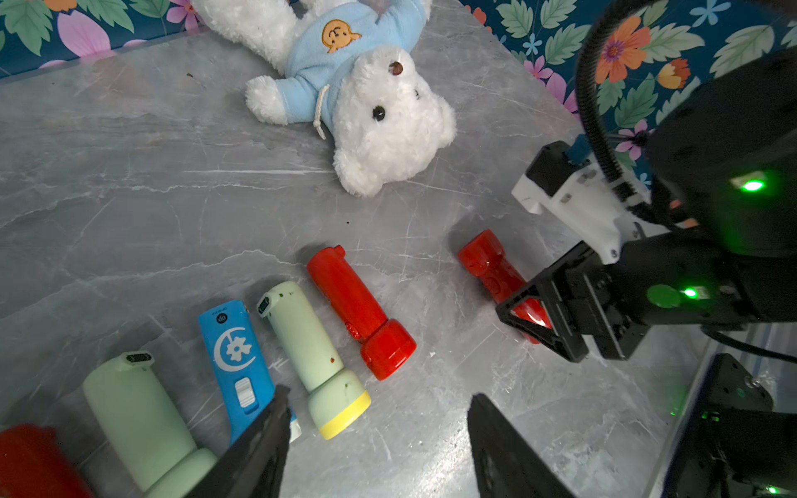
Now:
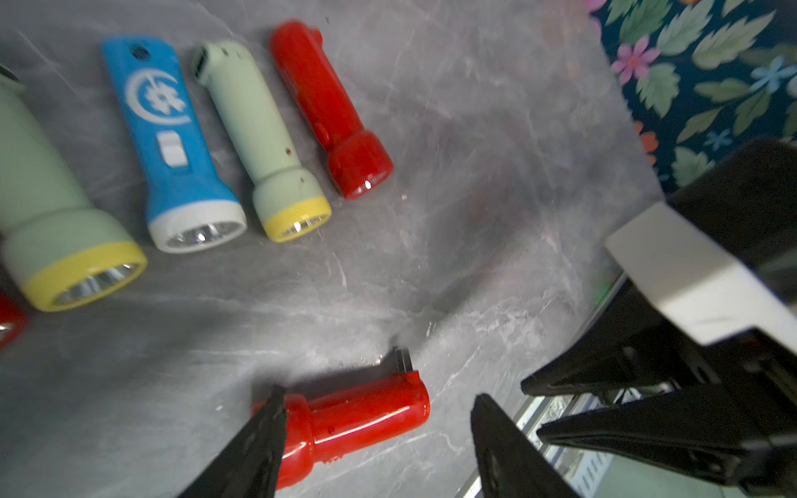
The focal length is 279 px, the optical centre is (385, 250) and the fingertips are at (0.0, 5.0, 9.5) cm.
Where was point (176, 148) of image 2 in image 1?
[247, 392]
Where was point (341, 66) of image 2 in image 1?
[362, 256]
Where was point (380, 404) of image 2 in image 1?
out of view
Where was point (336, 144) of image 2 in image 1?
[366, 340]
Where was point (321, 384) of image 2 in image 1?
out of view
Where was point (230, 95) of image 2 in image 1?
[285, 325]
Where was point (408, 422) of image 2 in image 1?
out of view
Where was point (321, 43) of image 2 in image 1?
[344, 255]
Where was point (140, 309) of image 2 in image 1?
out of view
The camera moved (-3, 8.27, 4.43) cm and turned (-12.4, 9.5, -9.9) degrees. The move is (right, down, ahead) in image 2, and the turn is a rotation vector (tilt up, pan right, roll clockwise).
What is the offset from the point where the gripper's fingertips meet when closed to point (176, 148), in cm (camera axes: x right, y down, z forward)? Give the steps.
Same point in image 1: (247, 392)
Lens distortion: small, but non-square pixels can throw off triangulation
Depth by eye ~ 15.2 cm
Right of the camera ~ -11.4 cm
Down from the camera ~ -5.2 cm
From the fingertips = (right, down, depth) - fingertips = (-11.4, -5.2, 15.2) - (0.0, 5.0, 9.5) = (-11.4, -10.2, 5.7) cm
Would the fingertips close on that exact spot? no
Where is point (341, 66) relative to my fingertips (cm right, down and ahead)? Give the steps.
Same point in image 1: (362, 256)
Lens distortion: small, but non-square pixels can throw off triangulation
Depth by eye ~ 24.4 cm
Right of the camera ~ -3.9 cm
Down from the camera ~ -15.1 cm
From the fingertips = (right, down, depth) - fingertips = (-3.9, -15.1, 24.4) - (0.0, 5.0, 9.5) = (-3.9, -20.1, 14.9) cm
Would the fingertips close on that exact spot? no
